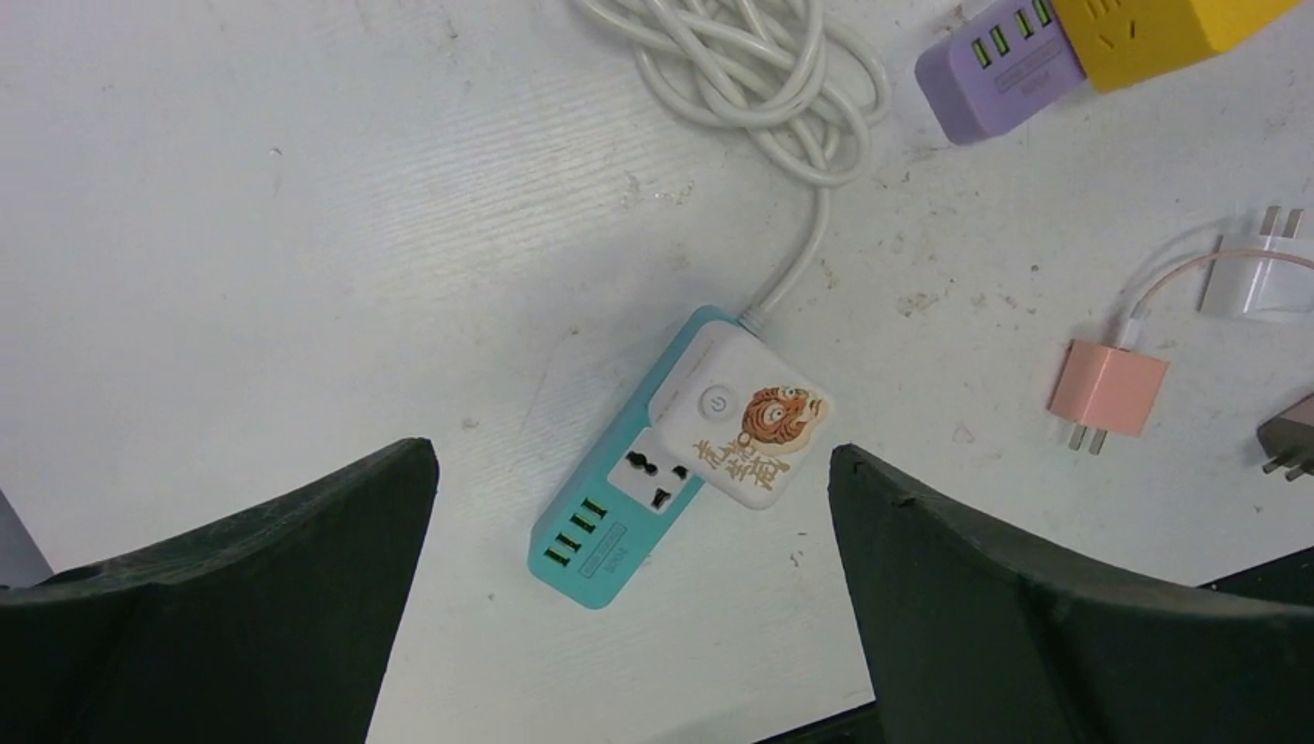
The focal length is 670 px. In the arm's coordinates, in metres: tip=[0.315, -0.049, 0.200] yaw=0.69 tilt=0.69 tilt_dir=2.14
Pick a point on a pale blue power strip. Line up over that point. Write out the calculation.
Pale blue power strip: at (595, 538)
Going straight down, the gripper lands at: (611, 335)
Gap right in the image ≈ -0.009 m
Gap up in the image ≈ -0.097 m
Image right, in the arm's axes = (cos(yaw), sin(yaw)) = (cos(0.69), sin(0.69)) = (0.771, 0.637)
Image up, in the arm's axes = (-sin(yaw), cos(yaw)) = (-0.637, 0.771)
Move = gap right · image right + gap up · image up = -0.009 · (0.771, 0.637) + (-0.097) · (-0.637, 0.771) = (0.055, -0.081) m
Goal = tip + move = (0.315, -0.049) + (0.055, -0.081) = (0.370, -0.130) m
Length of the move = √(0.055² + (-0.081)²) = 0.098 m
Lined up before moving (within 0.02 m)? 0.098 ≥ 0.02, so no
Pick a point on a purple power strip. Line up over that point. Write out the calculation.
Purple power strip: at (1001, 68)
Going straight down, the gripper lands at: (611, 335)
Gap right in the image ≈ 0.172 m
Gap up in the image ≈ 0.122 m
Image right, in the arm's axes = (cos(yaw), sin(yaw)) = (cos(0.69), sin(0.69)) = (0.771, 0.637)
Image up, in the arm's axes = (-sin(yaw), cos(yaw)) = (-0.637, 0.771)
Move = gap right · image right + gap up · image up = 0.172 · (0.771, 0.637) + 0.122 · (-0.637, 0.771) = (0.055, 0.204) m
Goal = tip + move = (0.315, -0.049) + (0.055, 0.204) = (0.370, 0.155) m
Length of the move = √(0.055² + 0.204²) = 0.211 m
Lined up before moving (within 0.02 m)? 0.211 ≥ 0.02, so no
